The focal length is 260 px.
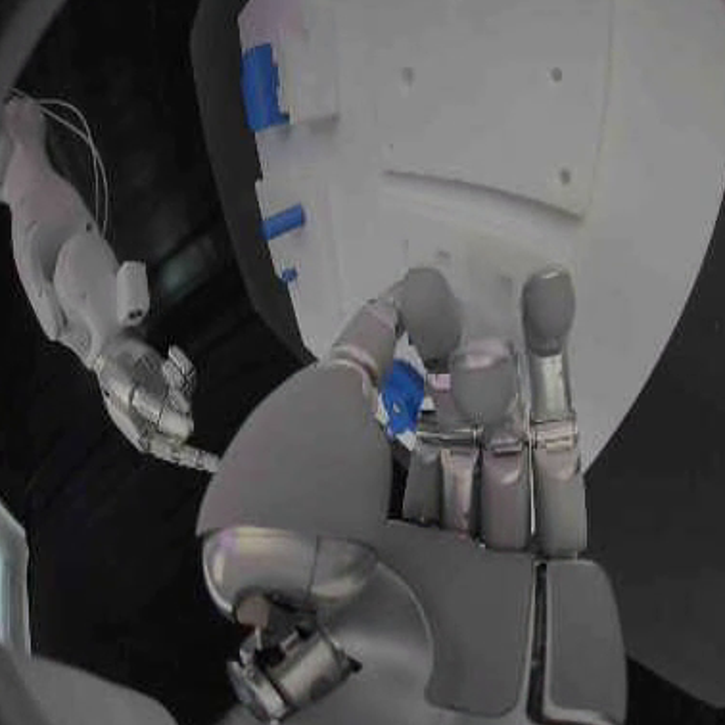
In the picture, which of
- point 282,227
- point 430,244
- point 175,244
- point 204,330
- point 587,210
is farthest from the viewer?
point 204,330

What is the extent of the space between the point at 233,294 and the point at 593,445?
135.2 centimetres

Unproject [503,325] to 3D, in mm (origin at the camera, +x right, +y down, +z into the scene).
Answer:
(70, -16, 116)

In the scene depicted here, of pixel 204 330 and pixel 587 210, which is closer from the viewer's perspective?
pixel 587 210

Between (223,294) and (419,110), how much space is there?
1.276 metres

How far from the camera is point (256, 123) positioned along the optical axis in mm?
181

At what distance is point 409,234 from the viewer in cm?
14.3

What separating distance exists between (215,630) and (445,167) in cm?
83.5

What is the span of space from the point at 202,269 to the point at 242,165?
0.877m

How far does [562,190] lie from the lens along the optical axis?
7.0 cm

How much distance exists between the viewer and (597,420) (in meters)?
0.096

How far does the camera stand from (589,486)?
115mm

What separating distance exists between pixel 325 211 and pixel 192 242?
103.1cm

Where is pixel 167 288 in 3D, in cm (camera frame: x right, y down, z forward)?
(-88.3, -26.9, 98.5)

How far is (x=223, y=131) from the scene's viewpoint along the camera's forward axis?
0.348m

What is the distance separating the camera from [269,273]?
1.394ft

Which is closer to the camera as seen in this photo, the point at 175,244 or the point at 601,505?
the point at 601,505

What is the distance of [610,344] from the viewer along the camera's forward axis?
8.0 centimetres

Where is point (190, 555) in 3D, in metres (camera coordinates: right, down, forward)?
(-0.531, 0.449, 0.607)

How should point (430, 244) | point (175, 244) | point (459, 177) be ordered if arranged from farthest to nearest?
point (175, 244) → point (430, 244) → point (459, 177)

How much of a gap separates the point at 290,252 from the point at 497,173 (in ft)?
0.748

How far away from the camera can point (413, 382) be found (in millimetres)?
198
